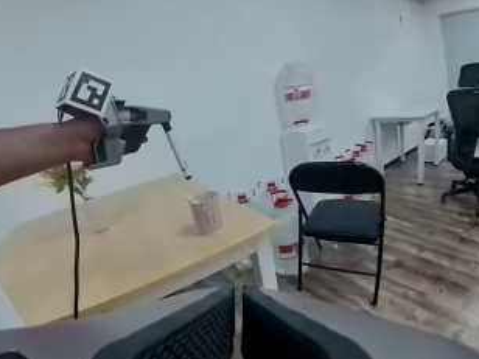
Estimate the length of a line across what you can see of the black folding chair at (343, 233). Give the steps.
Physical size ≈ 43.9 cm
Endpoints: (299, 235), (385, 232)
Size in pixels = √((385 - 299)² + (235 - 232)²) = 86 px
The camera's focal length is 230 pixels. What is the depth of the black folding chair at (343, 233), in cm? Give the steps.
Depth = focal length × physical size / size in pixels = 230 × 43.9 / 86 = 117.4 cm
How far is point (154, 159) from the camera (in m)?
1.396
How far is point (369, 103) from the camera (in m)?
2.454
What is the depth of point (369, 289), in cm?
115.3
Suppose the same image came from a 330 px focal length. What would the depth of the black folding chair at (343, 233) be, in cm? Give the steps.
Depth = focal length × physical size / size in pixels = 330 × 43.9 / 86 = 168.5 cm
